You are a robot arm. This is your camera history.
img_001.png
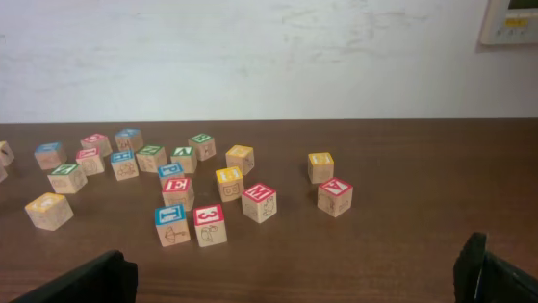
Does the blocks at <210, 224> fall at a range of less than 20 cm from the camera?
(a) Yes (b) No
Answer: b
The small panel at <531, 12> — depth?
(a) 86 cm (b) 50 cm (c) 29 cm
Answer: b
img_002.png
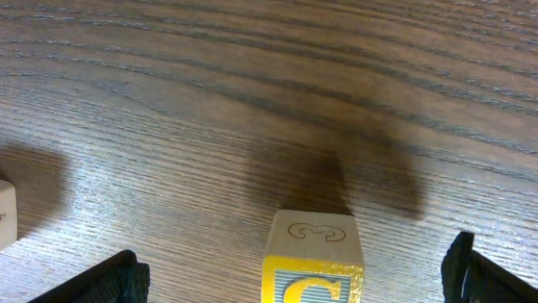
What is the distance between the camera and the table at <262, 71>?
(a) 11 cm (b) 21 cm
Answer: a
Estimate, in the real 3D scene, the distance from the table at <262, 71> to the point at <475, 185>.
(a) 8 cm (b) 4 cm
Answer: a
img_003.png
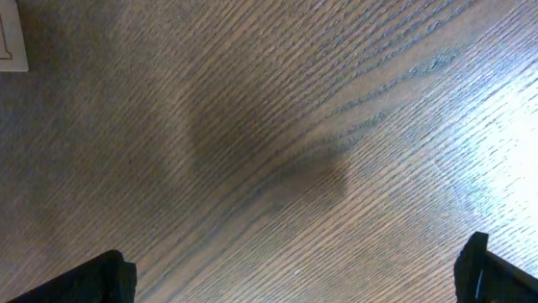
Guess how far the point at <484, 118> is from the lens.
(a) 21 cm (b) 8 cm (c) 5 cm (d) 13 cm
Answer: d
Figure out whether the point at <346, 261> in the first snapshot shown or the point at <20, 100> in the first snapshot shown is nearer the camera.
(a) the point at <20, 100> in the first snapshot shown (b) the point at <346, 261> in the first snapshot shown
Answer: b
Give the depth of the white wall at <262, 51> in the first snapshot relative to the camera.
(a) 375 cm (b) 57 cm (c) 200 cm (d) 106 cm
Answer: b
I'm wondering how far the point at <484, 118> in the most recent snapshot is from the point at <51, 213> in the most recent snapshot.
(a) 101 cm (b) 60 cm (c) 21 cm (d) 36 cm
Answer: c
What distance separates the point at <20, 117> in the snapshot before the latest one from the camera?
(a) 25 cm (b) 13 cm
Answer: b
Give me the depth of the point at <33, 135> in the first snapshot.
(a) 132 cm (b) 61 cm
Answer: b
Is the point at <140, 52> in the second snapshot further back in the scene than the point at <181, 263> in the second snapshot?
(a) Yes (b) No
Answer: b
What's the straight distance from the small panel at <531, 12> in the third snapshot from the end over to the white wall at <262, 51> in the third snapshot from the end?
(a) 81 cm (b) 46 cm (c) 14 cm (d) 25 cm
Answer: b
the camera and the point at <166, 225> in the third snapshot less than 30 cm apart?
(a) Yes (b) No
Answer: a
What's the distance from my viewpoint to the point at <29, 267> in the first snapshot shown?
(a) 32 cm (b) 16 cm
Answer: a
